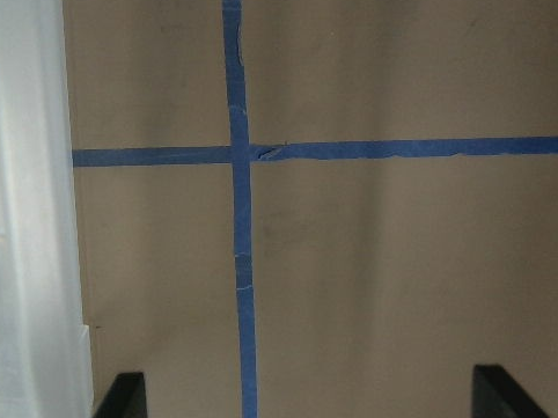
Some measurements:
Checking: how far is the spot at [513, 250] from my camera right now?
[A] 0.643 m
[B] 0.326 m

B

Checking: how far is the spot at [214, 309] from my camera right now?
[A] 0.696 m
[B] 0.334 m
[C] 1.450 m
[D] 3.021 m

B

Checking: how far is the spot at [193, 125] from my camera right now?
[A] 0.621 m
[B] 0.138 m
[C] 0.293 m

C

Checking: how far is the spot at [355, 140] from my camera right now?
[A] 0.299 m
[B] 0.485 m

A

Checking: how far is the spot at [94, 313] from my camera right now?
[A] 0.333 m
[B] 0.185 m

A

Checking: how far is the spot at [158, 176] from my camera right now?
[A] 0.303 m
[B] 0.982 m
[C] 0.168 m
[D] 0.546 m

A

